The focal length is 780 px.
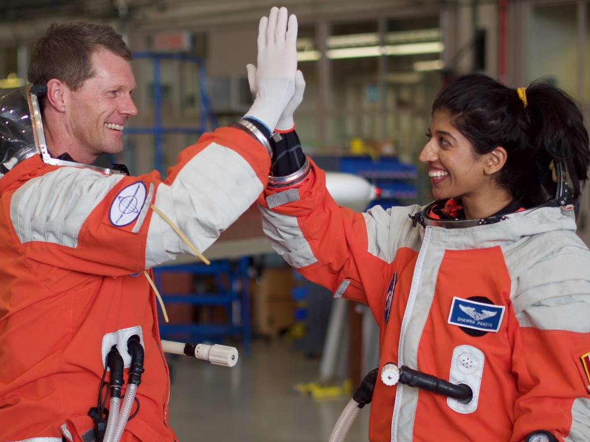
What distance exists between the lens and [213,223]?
1.32 metres

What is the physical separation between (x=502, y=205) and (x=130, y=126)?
879 centimetres

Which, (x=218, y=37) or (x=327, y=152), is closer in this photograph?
(x=327, y=152)

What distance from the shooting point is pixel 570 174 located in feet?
5.09

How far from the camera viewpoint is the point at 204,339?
6914 millimetres

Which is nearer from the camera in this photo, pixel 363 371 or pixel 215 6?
pixel 363 371

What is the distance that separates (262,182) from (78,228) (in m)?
0.33

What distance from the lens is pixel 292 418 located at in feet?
16.1

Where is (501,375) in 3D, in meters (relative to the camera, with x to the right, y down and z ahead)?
(0.39, 0.29, 1.48)

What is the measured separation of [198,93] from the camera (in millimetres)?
10130

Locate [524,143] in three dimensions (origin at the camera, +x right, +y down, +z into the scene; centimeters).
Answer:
(46, -16, 160)

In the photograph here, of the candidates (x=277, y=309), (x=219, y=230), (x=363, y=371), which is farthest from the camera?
(x=277, y=309)

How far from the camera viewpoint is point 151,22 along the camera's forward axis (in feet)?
33.4

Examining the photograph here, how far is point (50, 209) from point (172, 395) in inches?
168

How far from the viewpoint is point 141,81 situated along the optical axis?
10.6 m

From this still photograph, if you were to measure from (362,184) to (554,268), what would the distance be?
8.39 feet

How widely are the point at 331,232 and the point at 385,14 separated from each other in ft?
25.1

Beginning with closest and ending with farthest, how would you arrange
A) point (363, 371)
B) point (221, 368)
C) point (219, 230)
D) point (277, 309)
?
point (219, 230)
point (363, 371)
point (221, 368)
point (277, 309)

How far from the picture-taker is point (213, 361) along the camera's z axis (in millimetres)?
1600

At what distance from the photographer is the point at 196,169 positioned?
132cm

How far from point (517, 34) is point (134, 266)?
754cm

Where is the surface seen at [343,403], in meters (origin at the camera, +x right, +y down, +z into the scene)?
(0.33, 1.24, 5.26)

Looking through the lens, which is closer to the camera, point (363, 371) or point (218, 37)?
point (363, 371)
